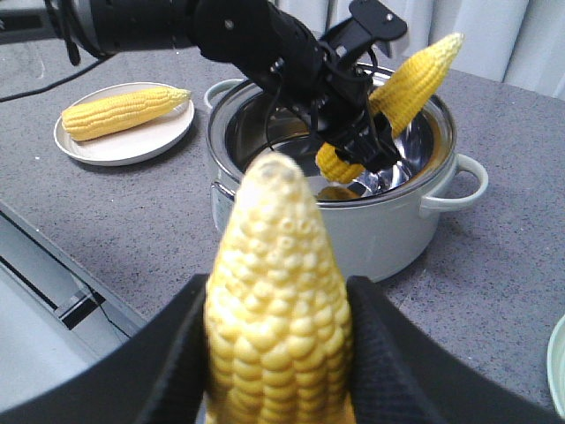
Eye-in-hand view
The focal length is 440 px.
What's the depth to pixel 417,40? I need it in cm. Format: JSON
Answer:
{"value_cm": 75.0}
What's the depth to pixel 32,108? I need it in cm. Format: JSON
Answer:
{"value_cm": 70.1}
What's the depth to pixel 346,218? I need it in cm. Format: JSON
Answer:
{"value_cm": 34.9}
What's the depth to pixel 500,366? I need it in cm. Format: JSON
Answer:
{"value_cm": 37.7}
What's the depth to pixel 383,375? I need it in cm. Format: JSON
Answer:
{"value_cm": 8.3}
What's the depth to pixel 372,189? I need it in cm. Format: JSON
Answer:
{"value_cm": 49.6}
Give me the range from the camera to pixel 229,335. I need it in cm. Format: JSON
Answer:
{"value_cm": 9.2}
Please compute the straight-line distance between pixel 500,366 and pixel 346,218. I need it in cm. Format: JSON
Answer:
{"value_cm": 18.9}
